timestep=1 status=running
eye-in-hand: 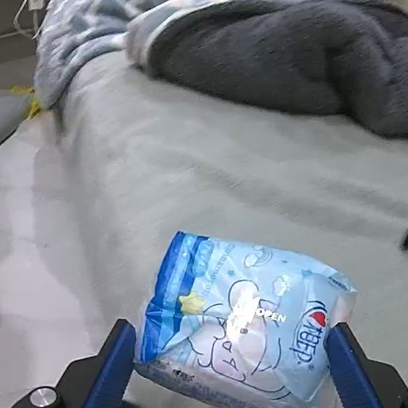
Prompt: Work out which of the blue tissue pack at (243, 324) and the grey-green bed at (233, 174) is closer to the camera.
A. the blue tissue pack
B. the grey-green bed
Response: A

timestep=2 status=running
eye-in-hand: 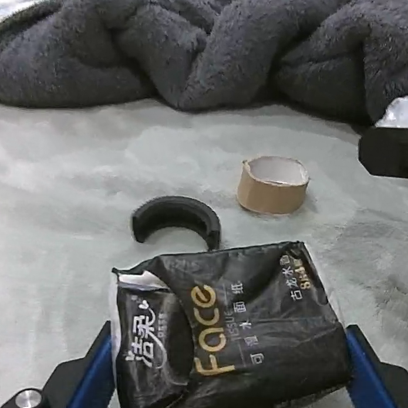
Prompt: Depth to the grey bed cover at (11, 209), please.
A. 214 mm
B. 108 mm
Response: A

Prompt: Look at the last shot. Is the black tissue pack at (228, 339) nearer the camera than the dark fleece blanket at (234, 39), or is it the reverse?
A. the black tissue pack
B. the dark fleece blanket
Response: A

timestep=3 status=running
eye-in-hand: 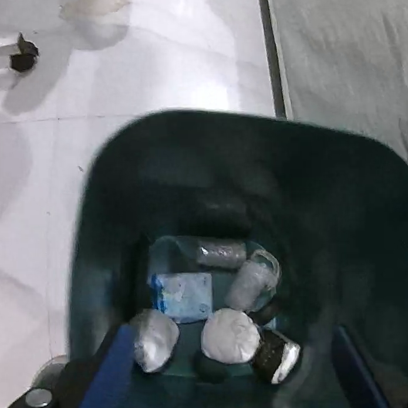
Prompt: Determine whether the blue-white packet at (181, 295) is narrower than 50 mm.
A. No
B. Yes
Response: A

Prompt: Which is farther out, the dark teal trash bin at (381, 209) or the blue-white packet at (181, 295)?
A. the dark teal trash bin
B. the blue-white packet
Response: B

